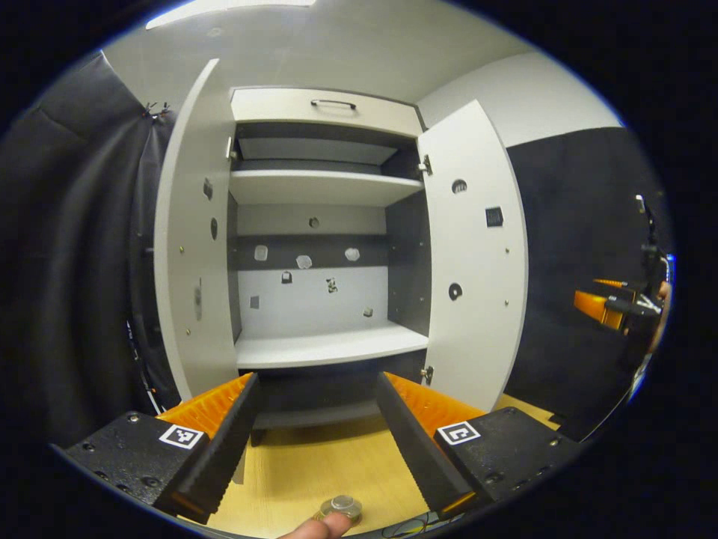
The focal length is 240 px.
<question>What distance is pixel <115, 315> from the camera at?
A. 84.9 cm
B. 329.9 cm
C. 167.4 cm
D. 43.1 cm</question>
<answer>D.</answer>
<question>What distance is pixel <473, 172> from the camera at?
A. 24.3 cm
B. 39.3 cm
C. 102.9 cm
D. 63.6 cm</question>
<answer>B.</answer>
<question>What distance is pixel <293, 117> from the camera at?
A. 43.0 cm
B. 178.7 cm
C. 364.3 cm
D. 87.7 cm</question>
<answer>A.</answer>
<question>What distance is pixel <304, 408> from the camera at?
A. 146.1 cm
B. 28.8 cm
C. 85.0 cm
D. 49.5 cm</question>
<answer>D.</answer>
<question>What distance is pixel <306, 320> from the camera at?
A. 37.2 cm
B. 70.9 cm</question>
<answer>B.</answer>
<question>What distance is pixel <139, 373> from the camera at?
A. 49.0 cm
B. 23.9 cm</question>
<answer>A.</answer>
